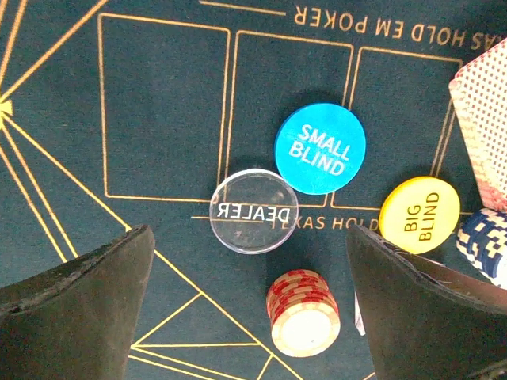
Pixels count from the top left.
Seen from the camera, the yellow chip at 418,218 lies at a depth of 0.206 metres.
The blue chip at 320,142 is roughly 0.050 metres across.
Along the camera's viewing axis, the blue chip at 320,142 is 0.181 metres out.
